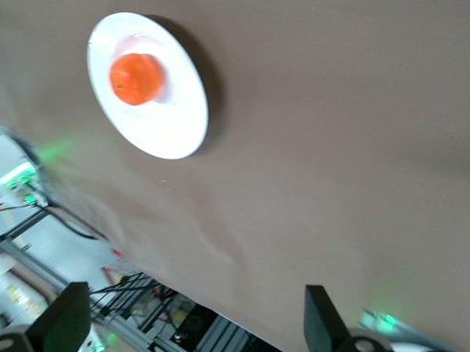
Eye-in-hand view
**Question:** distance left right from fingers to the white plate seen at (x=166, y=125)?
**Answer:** 2.9 inches left

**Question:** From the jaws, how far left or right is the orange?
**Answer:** 4.2 inches left

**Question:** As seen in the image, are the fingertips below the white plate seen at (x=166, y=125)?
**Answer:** yes

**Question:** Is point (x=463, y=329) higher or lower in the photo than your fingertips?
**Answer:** lower

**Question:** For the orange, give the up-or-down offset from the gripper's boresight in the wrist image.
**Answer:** 5.3 inches up

